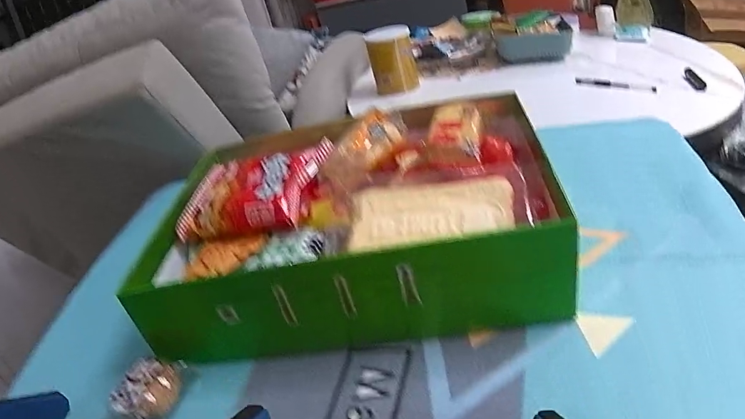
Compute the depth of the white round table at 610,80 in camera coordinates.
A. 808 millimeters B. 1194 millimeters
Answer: A. 808 millimeters
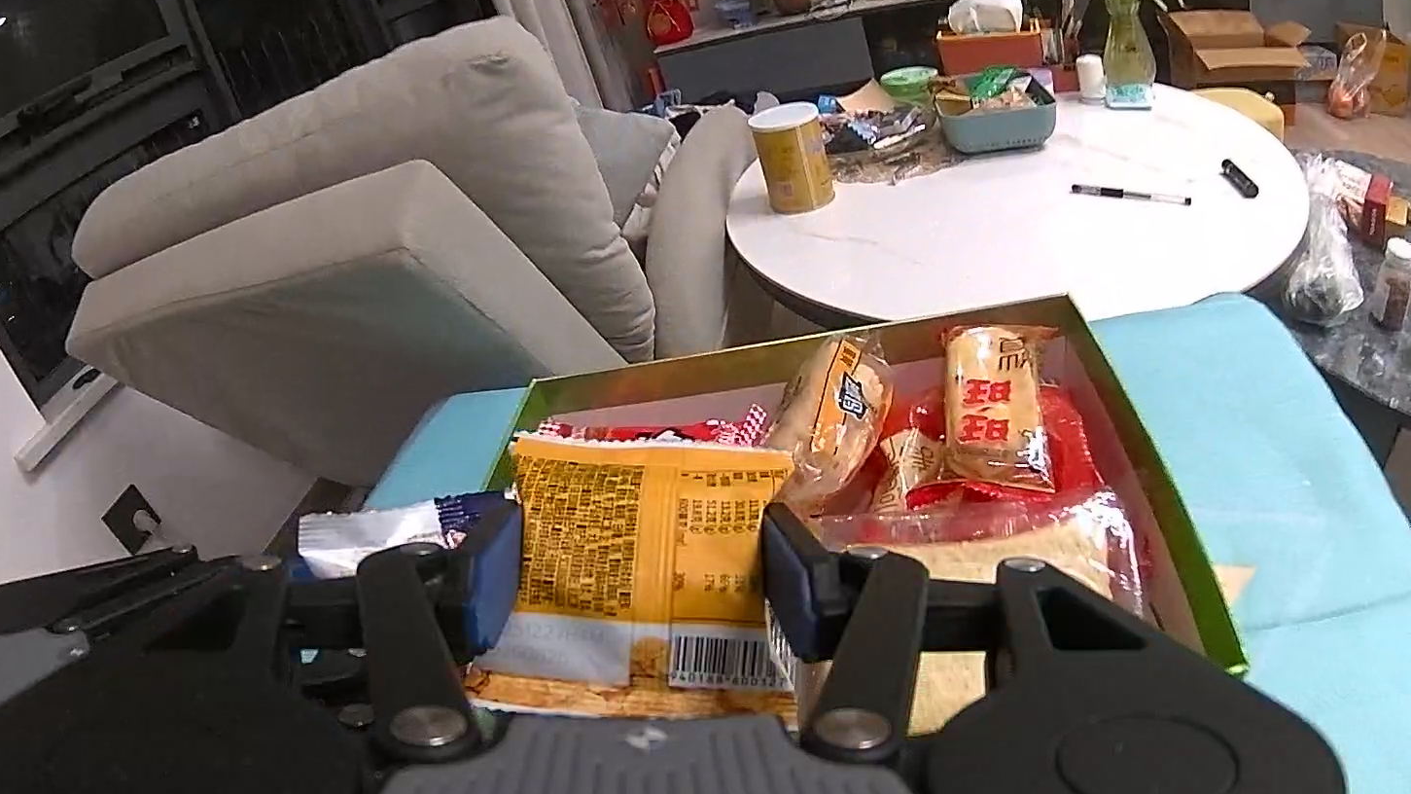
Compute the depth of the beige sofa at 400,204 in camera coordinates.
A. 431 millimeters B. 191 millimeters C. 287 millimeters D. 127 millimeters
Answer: A. 431 millimeters
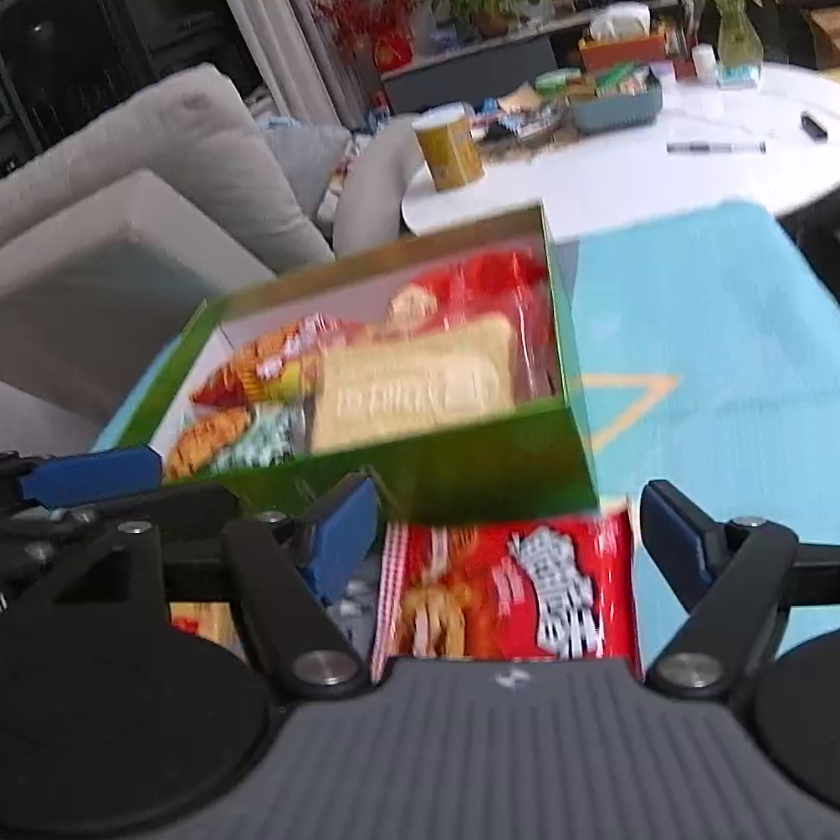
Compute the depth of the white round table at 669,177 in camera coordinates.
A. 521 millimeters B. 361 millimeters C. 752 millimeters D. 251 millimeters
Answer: C. 752 millimeters
